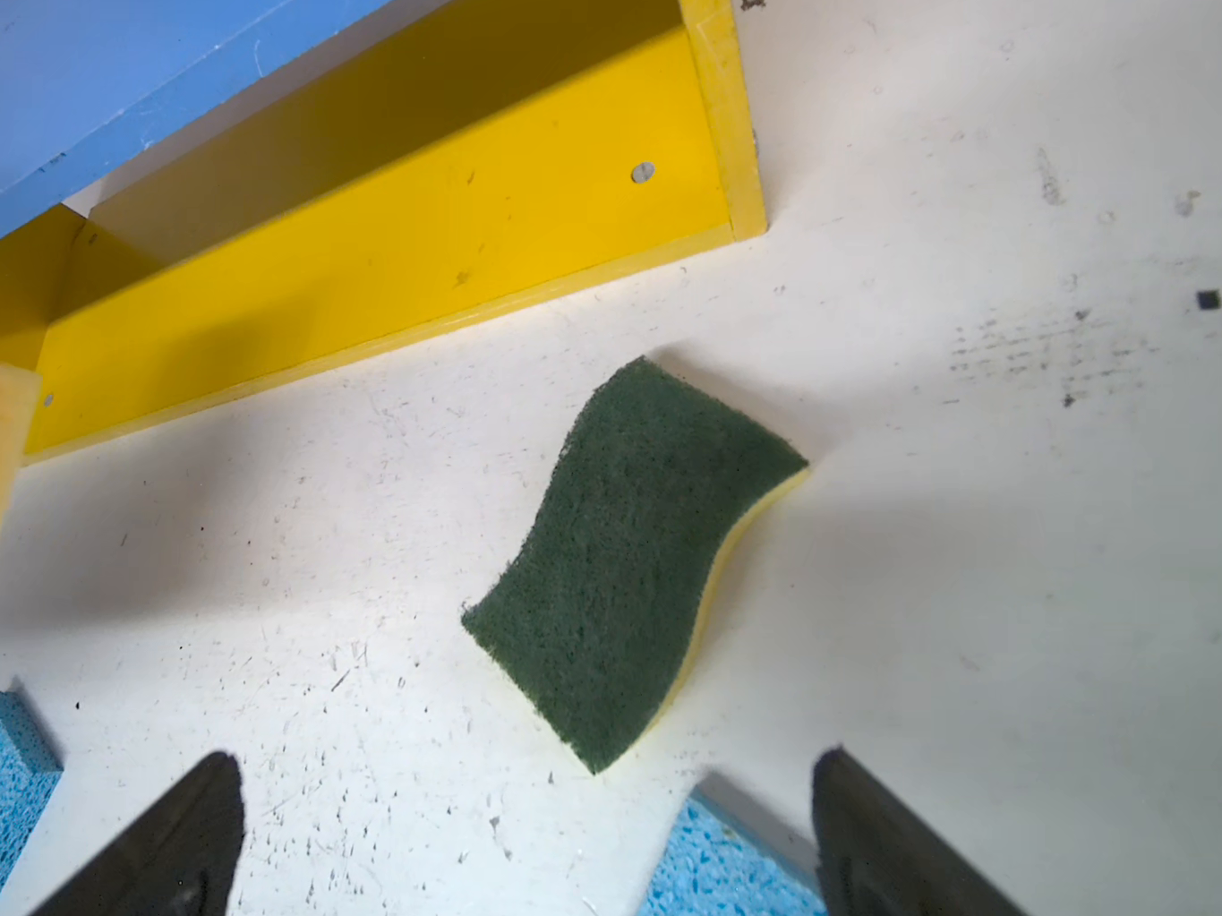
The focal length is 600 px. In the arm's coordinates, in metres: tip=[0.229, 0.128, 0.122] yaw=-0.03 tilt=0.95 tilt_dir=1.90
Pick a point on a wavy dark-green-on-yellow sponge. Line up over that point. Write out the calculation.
Wavy dark-green-on-yellow sponge: pixel (670, 469)
Where the gripper would land: (690, 751)
Offset right in the picture ≈ 0.007 m (measured in the arm's xy plane; from this camera angle, the point appears left of the landing spot)
Offset up in the picture ≈ 0.077 m
Picture right, in the arm's axes = (cos(yaw), sin(yaw)) = (cos(-0.03), sin(-0.03)) = (1.000, -0.030)
Picture up, in the arm's axes = (-sin(yaw), cos(yaw)) = (0.030, 1.000)
Move = offset right × picture right + offset up × picture up = 0.007 × (1.000, -0.030) + 0.077 × (0.030, 1.000) = (0.009, 0.077) m
New position = tip + move = (0.229, 0.128) + (0.009, 0.077) = (0.238, 0.205) m
Distance to move = √(0.009² + 0.077²) = 0.078 m
Lined up before moving (within 0.02 m)? 0.078 ≥ 0.02, so no
